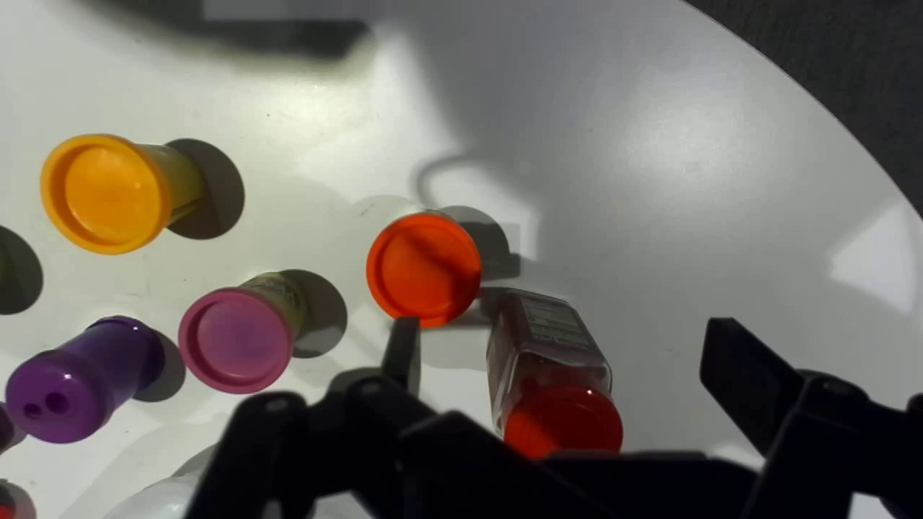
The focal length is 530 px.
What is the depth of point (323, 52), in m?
0.259
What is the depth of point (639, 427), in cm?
31.4
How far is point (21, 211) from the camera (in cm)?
28.1
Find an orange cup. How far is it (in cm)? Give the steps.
Location: (424, 260)
Edges: (384, 229), (464, 310)
Size in the image = √((464 − 384)² + (310 − 229)²) = 114 px
True size ≈ 5.0 cm
Distance = focal length × true size ÷ size in the image = 530 × 5.0 ÷ 114 = 23.2 cm
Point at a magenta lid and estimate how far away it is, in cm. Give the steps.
Location: (235, 336)
Edges: (187, 310), (281, 372)
Size in the image = √((281 − 187)² + (372 − 310)²) = 113 px
True size ≈ 5.0 cm
Distance = focal length × true size ÷ size in the image = 530 × 5.0 ÷ 113 = 23.5 cm
